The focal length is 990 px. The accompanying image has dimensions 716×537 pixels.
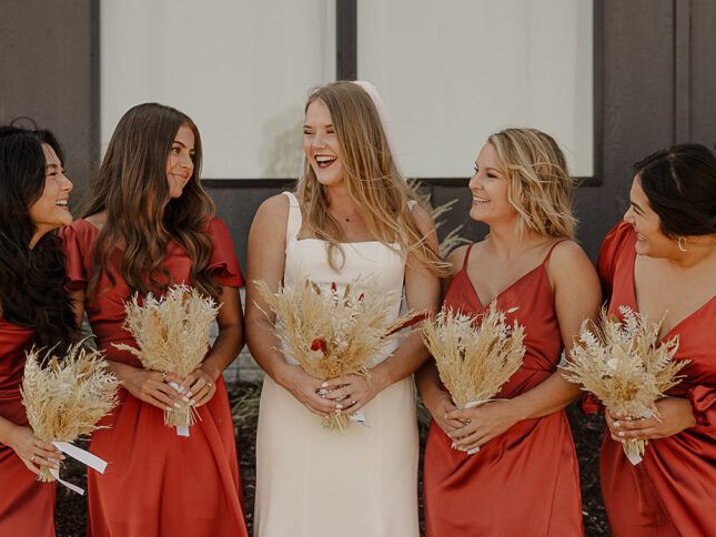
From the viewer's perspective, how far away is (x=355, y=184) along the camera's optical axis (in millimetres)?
3615

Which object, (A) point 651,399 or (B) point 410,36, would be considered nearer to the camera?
(A) point 651,399

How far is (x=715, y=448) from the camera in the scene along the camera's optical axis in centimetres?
307

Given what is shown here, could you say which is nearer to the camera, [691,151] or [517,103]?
[691,151]

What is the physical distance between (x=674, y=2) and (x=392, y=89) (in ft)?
6.95

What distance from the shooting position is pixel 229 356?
11.8ft

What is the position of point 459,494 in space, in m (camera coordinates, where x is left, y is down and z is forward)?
(-0.35, 0.78, 3.39)

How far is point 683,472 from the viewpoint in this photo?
313 cm

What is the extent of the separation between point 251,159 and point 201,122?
18.6 inches

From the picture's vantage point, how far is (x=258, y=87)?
7.54 m

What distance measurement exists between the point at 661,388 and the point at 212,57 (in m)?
5.29

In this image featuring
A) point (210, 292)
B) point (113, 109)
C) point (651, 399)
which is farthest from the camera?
point (113, 109)

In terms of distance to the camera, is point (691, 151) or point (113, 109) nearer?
point (691, 151)

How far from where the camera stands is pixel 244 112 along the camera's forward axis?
753 cm

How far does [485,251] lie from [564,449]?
2.54ft

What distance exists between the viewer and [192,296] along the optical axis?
3.24 m

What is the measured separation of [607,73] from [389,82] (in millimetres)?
1604

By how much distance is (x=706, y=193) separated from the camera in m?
3.09

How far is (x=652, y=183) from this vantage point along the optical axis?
3.14 m

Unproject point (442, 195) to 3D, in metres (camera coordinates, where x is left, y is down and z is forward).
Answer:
(-0.63, -0.54, 7.35)

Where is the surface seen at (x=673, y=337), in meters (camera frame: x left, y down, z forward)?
(-0.99, 0.22, 3.10)

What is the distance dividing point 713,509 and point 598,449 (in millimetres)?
3003

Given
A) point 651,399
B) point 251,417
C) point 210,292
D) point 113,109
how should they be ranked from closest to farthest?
point 651,399 < point 210,292 < point 251,417 < point 113,109
